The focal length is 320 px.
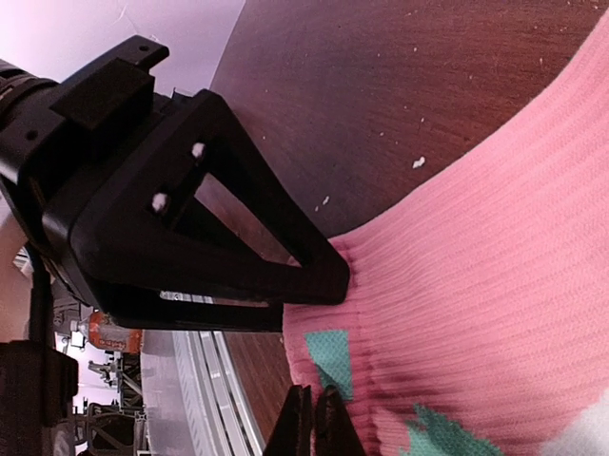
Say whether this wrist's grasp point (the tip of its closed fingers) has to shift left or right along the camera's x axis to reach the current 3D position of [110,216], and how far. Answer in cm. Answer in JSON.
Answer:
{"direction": "left", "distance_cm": 4.3}

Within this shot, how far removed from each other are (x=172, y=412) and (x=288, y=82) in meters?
0.38

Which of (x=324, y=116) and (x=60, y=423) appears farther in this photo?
(x=324, y=116)

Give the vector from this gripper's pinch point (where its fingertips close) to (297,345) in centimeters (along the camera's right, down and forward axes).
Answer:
(-0.6, -1.5, 1.1)

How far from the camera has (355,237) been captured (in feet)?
0.37

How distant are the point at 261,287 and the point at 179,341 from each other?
11.60 inches

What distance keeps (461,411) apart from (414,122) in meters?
0.09

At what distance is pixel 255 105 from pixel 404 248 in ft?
0.68

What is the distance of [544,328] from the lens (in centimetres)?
5.1

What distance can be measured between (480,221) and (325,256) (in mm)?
48

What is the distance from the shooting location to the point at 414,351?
79 mm

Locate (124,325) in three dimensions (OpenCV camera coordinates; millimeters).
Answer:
(-74, 40, 111)

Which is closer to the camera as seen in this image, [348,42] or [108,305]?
[108,305]

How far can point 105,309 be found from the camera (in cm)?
10.0

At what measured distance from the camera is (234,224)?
0.23 metres

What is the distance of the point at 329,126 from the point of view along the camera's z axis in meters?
0.15

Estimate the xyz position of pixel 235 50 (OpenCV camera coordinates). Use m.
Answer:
(-0.102, -0.243, 0.395)

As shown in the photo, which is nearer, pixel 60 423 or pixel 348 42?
pixel 60 423

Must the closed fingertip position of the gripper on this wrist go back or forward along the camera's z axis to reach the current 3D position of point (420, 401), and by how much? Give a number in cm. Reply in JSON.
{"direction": "back", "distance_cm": 1.8}

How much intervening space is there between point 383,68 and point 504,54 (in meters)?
0.06

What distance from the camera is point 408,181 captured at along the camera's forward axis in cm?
10.0

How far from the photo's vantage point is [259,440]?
14.8 cm

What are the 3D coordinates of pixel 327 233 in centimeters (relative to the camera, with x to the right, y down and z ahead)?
(0.8, 0.3, 13.3)

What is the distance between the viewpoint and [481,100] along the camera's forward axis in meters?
0.08

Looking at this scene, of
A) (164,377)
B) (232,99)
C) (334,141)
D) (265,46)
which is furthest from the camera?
(164,377)

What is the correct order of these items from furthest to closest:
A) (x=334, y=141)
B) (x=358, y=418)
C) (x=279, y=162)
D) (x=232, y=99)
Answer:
(x=232, y=99) > (x=279, y=162) > (x=334, y=141) > (x=358, y=418)

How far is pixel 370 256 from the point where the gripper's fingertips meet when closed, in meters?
0.05
